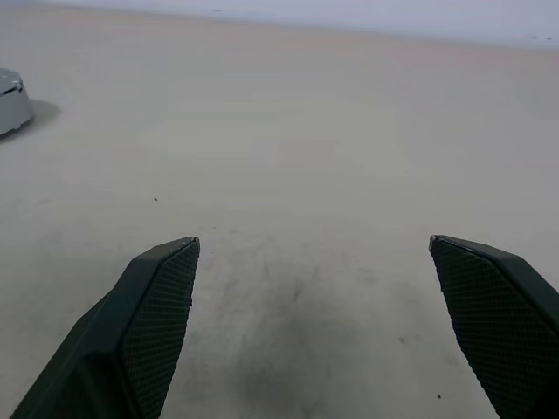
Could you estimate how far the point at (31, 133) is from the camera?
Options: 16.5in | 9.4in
9.4in
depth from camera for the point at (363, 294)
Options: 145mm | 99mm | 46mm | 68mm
145mm
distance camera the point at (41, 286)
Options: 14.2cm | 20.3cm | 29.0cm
14.2cm
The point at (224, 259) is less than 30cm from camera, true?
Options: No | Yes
Yes
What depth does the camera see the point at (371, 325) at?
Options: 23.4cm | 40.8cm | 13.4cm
13.4cm
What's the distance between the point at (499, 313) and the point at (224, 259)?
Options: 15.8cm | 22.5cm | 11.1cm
11.1cm
